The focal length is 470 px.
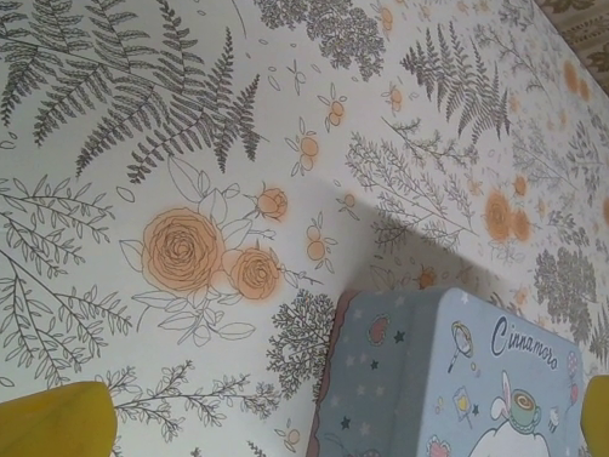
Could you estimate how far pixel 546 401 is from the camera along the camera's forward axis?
10.89 inches

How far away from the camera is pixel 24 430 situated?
0.245ft

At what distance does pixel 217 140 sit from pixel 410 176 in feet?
0.500

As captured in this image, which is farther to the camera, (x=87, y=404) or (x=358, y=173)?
(x=358, y=173)

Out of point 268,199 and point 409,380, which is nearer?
point 409,380

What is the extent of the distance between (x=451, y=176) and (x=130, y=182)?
249mm

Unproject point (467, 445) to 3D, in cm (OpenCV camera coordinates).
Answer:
(8.0, 10.6, 22.5)

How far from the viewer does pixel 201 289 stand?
0.231m

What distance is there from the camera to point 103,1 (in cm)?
21.5

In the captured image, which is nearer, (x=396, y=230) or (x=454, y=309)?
(x=454, y=309)

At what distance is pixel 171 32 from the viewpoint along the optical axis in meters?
0.234

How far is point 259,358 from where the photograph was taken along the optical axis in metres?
0.246

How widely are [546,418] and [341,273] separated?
0.501 ft

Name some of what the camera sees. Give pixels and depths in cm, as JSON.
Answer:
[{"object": "tin", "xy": [456, 421], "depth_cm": 22.1}]

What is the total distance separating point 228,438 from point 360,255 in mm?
130

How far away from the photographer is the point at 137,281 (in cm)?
21.3

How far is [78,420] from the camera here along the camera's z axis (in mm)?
86

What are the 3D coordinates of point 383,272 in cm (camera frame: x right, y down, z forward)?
(5.3, 2.9, 30.9)
